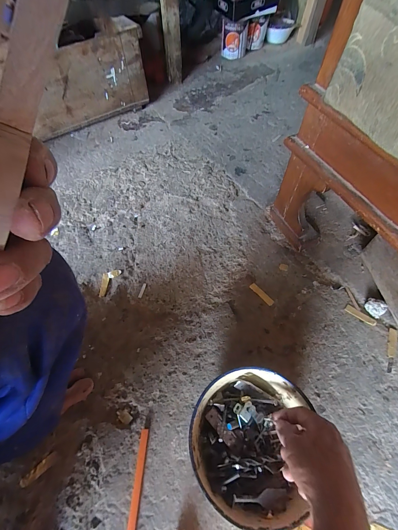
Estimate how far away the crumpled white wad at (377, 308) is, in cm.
52.0
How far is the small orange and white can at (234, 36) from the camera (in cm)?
109.9
